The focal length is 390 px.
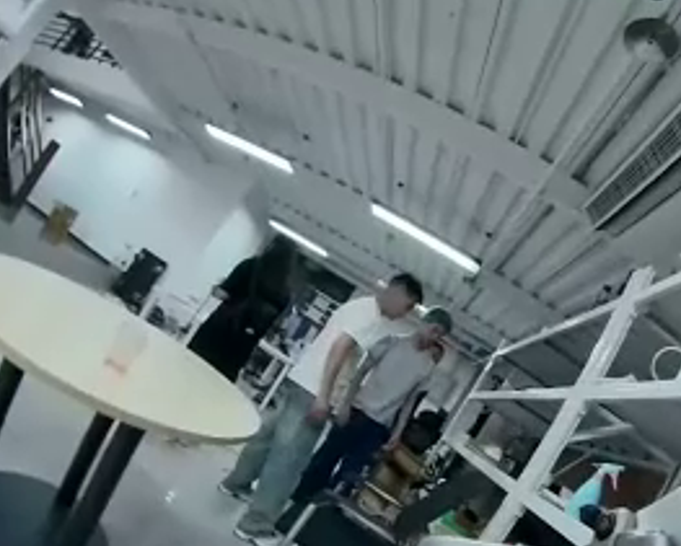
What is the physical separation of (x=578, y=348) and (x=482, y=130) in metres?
1.660

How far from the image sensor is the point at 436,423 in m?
3.734

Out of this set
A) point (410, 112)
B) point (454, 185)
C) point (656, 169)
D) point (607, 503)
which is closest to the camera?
point (607, 503)

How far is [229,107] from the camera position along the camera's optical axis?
4925 mm

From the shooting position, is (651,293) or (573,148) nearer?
(651,293)

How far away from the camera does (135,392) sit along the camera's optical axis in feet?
2.636

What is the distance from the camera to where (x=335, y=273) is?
6257mm

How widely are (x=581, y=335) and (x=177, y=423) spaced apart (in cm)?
203.0

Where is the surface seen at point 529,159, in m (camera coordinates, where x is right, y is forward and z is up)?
(1.317, 2.673, 0.856)

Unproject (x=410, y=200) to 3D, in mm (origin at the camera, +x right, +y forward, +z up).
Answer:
(788, 4534, 844)

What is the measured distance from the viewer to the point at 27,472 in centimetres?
125.4

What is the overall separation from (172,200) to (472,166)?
4686mm

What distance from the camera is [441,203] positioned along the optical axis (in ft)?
13.604

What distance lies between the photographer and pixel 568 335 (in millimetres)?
2049

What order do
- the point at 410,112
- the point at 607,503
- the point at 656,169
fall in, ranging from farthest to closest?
the point at 410,112, the point at 656,169, the point at 607,503

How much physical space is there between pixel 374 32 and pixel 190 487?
3163 millimetres

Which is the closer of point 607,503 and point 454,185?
point 607,503

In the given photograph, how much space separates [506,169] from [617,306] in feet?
5.126

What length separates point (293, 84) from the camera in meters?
3.772

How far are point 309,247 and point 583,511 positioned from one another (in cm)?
569.9

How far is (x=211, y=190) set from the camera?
20.169ft

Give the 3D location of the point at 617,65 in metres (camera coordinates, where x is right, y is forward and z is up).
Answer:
(1.364, 1.725, 1.134)

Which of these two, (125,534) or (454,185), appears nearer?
(125,534)
